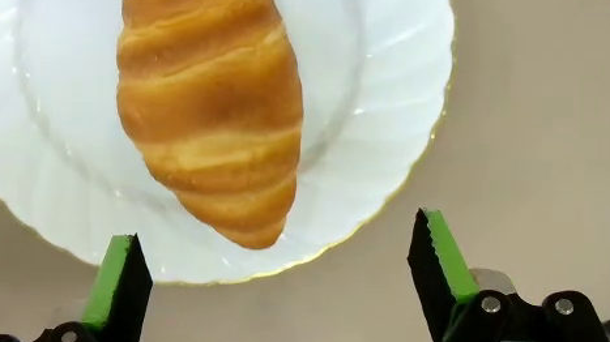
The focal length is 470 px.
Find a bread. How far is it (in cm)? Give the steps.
Position in the image: (209, 116)
Endpoints: (118, 69), (297, 69)
Size in pixels = 297 − 118 = 179 px
Real size ≈ 6.5 cm
Depth = focal length × real size / size in pixels = 470 × 6.5 / 179 = 17.1 cm
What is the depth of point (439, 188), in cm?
23.4
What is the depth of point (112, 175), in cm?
21.0
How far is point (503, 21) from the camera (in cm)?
20.0
